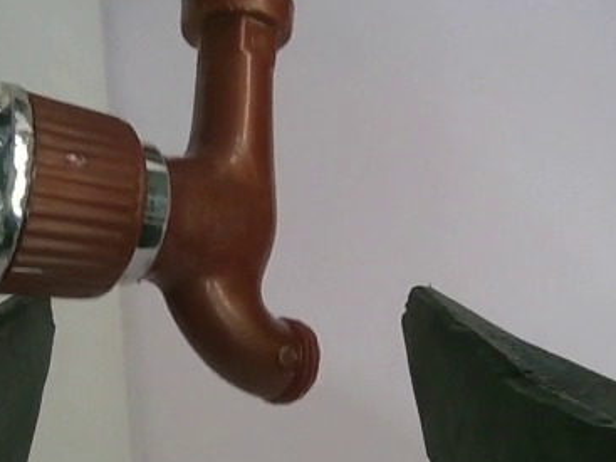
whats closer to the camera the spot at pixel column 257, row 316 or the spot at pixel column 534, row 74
the spot at pixel column 257, row 316
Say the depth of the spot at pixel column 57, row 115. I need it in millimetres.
around 108 mm
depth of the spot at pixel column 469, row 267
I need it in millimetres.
around 758 mm
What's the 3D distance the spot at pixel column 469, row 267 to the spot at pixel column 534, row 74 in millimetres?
around 243 mm
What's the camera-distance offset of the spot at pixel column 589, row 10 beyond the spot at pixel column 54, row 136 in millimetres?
around 700 mm
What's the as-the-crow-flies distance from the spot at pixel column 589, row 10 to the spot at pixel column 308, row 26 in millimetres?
around 335 mm
